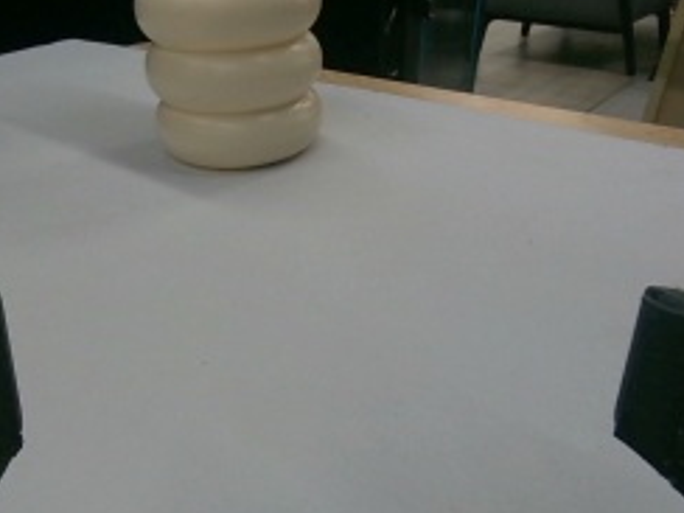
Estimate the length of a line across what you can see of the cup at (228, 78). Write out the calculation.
Physical size ≈ 9.3 cm
Edges: (149, 78), (315, 78)
Size in pixels = 315 - 149 = 166 px
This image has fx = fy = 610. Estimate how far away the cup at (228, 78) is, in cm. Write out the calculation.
Distance = focal length * physical size / size in pixels = 610 * 9.3 / 166 = 34.2 cm
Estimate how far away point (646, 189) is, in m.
0.31
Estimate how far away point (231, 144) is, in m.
0.34
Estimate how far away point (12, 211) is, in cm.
32.5
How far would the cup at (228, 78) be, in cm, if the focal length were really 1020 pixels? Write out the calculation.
Distance = focal length * physical size / size in pixels = 1020 * 9.3 / 166 = 57.1 cm
